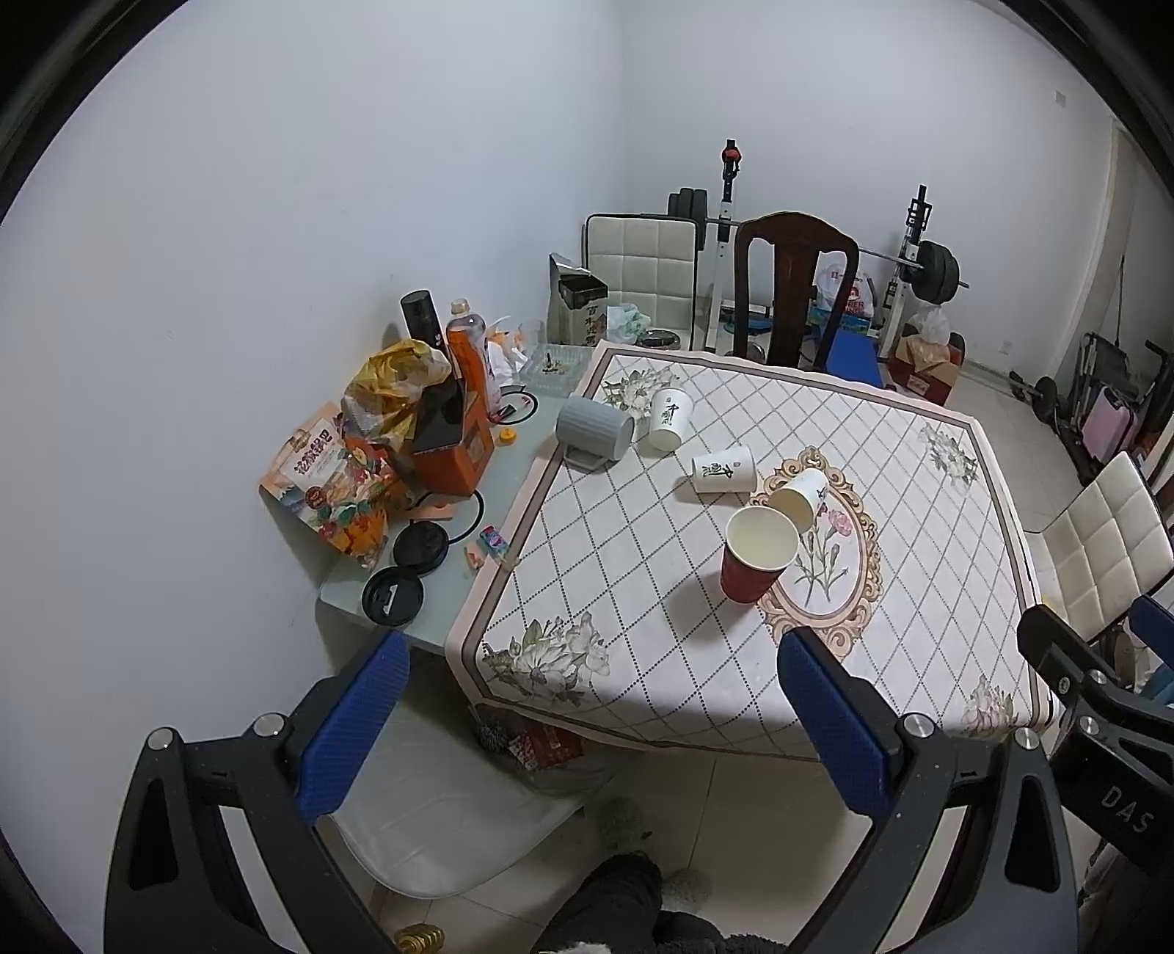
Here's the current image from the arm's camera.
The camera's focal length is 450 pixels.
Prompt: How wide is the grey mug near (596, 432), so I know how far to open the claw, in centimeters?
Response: 11.9 centimeters

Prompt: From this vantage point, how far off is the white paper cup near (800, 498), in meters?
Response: 0.575 meters

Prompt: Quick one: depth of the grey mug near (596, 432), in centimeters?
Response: 68.7 centimeters

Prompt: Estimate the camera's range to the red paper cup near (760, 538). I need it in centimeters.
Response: 49.2 centimeters

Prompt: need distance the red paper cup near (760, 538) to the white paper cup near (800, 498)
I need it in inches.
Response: 5.3 inches

